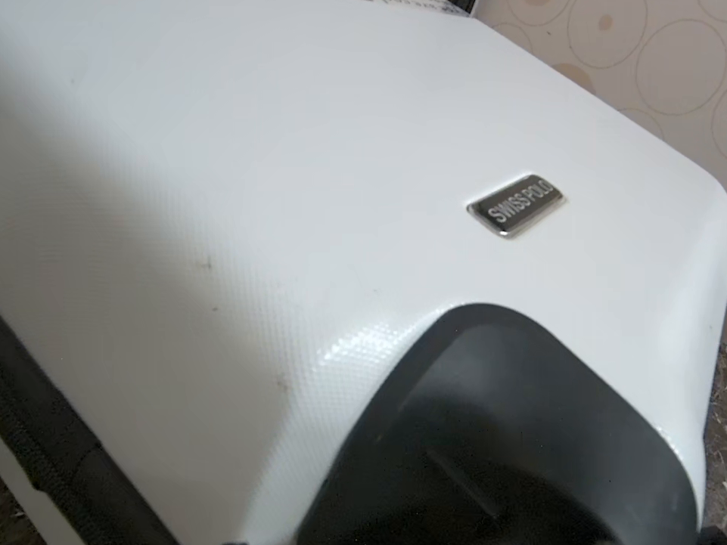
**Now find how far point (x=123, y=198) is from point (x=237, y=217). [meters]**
Roughly 0.027 meters.

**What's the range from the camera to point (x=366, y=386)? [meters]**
Approximately 0.101 meters.

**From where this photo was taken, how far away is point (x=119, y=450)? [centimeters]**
I'd say 13.9 centimeters.

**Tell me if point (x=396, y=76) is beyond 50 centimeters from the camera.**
no

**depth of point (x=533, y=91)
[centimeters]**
The depth is 25.5 centimeters.

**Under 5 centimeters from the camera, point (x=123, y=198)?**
no

